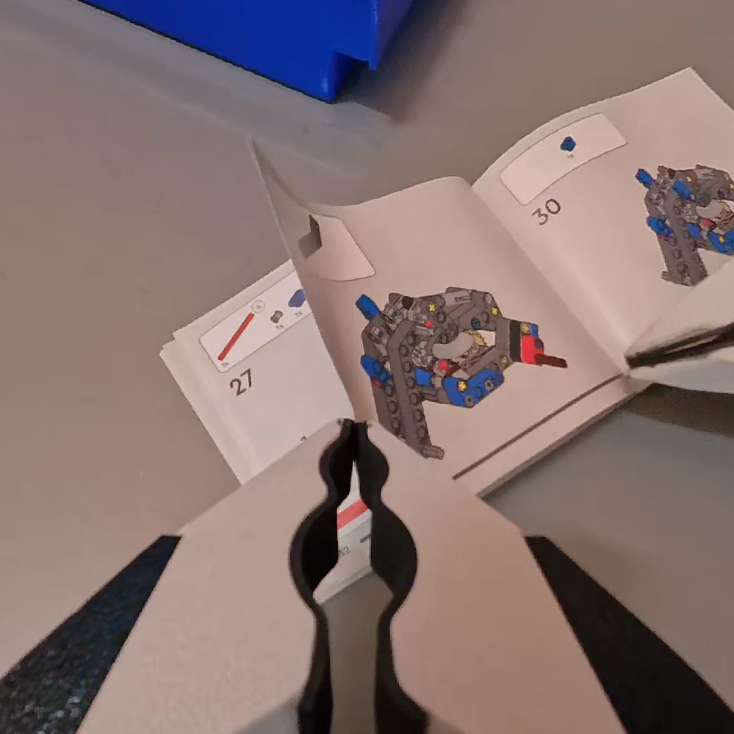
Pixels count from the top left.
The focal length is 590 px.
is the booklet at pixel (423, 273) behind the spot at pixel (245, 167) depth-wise no
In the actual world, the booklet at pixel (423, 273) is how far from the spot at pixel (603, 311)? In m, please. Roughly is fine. roughly 0.07 m
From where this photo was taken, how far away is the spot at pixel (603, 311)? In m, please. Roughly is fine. roughly 0.23 m
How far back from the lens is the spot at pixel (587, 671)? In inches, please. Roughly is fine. roughly 3 in
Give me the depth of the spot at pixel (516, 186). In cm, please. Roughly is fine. roughly 25 cm
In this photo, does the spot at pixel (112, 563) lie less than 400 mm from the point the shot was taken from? yes
